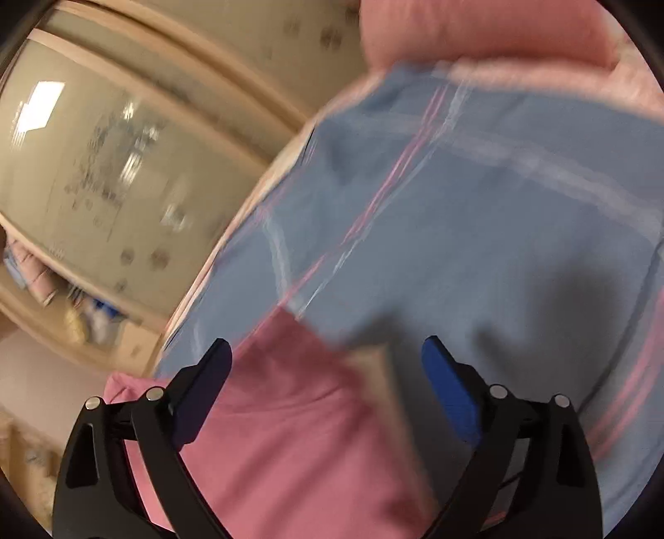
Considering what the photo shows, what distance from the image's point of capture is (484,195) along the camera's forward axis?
0.22 metres

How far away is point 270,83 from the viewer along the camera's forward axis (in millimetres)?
664

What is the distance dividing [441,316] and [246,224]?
0.59m

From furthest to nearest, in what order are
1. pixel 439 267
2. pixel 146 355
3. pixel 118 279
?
pixel 146 355
pixel 118 279
pixel 439 267

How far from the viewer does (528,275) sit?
6.21 inches

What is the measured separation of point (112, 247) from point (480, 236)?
1.08 metres

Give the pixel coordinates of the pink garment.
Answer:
[290,414]

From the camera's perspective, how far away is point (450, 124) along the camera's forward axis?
11.67 inches

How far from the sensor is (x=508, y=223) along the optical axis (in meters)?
0.19

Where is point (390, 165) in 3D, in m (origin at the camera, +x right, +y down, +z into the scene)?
(0.093, -0.158, 0.358)

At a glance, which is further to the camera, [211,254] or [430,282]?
[211,254]

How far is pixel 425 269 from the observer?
231 millimetres

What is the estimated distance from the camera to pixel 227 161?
75.7cm

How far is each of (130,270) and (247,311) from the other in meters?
0.73

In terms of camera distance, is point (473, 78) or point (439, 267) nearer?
point (439, 267)

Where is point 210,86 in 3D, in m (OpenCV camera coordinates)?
(-0.381, -0.588, 0.598)

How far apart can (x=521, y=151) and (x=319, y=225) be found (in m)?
0.31

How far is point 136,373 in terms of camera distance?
41.44 inches

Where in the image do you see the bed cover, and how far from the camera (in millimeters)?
(477,228), 216 millimeters
